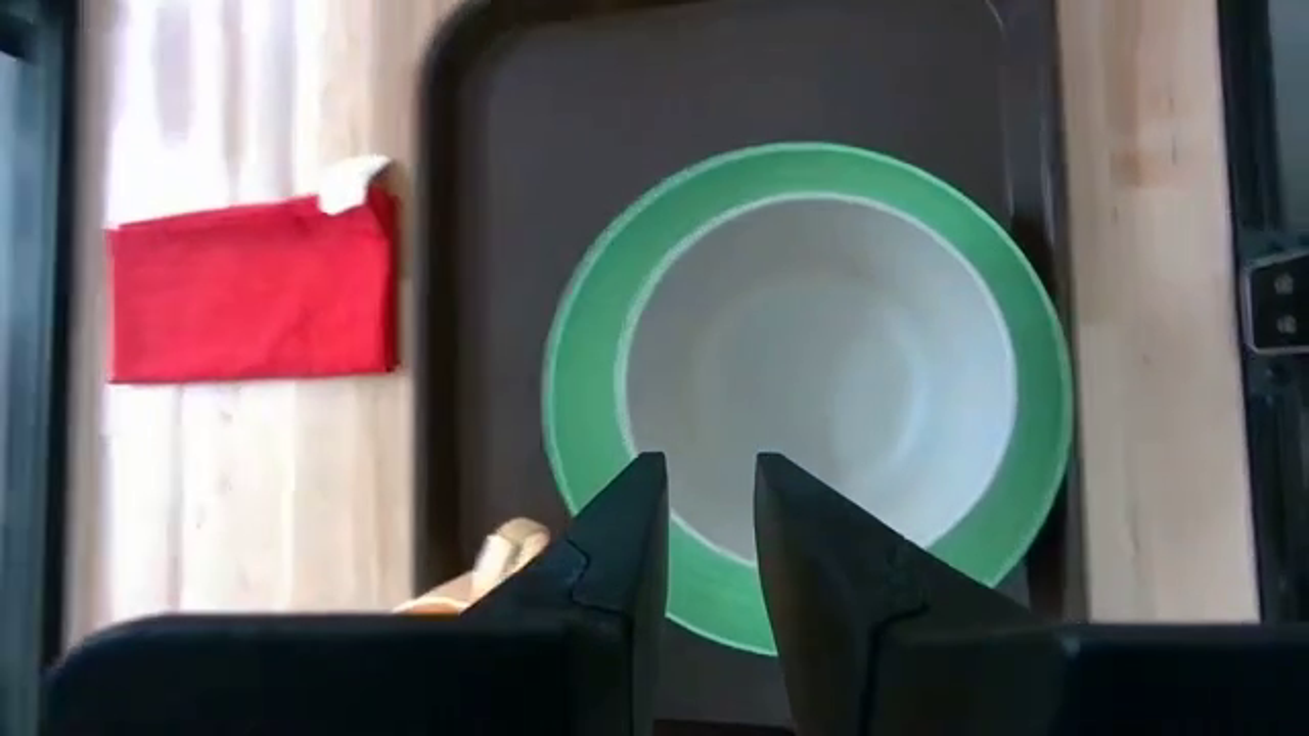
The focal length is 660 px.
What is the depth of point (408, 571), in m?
0.409
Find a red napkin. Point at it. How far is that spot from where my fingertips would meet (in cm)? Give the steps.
Where the fingertips would meet: pixel (720, 489), depth ~ 11.0 cm
Red napkin: pixel (252, 287), depth ~ 43.4 cm
Forward = object depth - fingertip depth = 43.4 - 11.0 = 32.4 cm
Right of the fingertips ~ -27.9 cm
Down from the fingertips ~ -7.6 cm
Total distance = sqrt(forward**2 + right**2 + down**2) = sqrt(32.4**2 + (-27.9)**2 + (-7.6)**2) = 43.4 cm
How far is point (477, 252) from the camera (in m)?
0.408
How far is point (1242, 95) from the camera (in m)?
0.329
